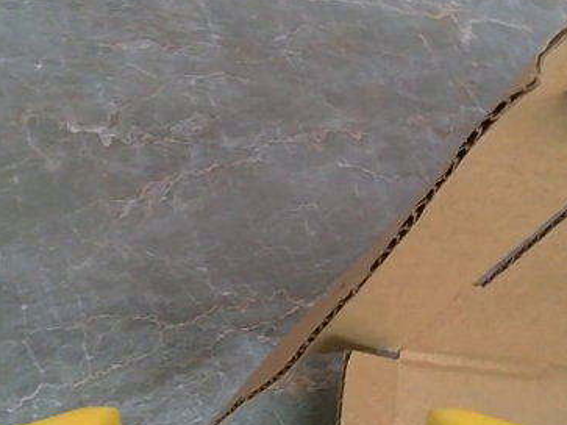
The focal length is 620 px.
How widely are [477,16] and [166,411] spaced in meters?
0.324

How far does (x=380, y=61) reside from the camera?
0.343m

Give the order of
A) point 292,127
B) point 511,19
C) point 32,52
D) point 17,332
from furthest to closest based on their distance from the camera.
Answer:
point 511,19 → point 292,127 → point 32,52 → point 17,332

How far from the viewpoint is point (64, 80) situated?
0.825 feet

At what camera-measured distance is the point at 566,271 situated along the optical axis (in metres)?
0.199

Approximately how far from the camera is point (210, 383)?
0.736ft

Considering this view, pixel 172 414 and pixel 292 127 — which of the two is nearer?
pixel 172 414

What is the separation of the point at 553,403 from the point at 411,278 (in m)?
0.107

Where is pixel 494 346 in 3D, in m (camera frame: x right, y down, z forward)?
(0.080, 0.050, 0.234)

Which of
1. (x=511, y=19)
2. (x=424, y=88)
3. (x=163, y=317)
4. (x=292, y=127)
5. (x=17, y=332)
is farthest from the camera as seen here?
(x=511, y=19)

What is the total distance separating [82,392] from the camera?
204 mm

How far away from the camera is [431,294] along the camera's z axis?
20.0 cm

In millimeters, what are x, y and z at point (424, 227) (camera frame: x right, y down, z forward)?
(38, 4, 168)

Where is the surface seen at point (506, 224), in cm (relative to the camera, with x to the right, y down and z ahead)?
(6.2, 0.3, 17.3)

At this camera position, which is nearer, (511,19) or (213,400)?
(213,400)

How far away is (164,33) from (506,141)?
18.9 cm

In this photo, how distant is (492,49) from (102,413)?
1.226ft

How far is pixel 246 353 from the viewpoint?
23.5cm

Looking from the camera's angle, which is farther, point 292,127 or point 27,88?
point 292,127

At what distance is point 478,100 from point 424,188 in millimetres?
86

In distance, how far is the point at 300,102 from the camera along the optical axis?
304mm

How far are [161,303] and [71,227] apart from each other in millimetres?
44

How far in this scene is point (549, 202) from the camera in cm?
16.8
